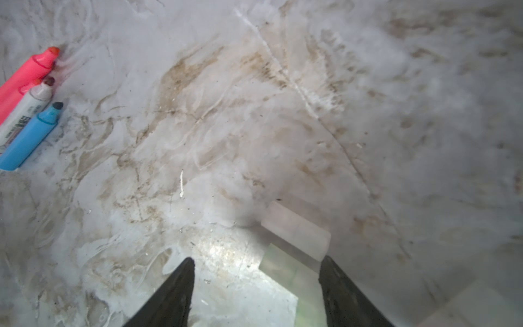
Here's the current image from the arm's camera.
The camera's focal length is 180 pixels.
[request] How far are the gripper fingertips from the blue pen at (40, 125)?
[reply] The blue pen at (40, 125) is 242 millimeters away.
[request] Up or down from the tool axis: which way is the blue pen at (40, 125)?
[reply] Shift up.
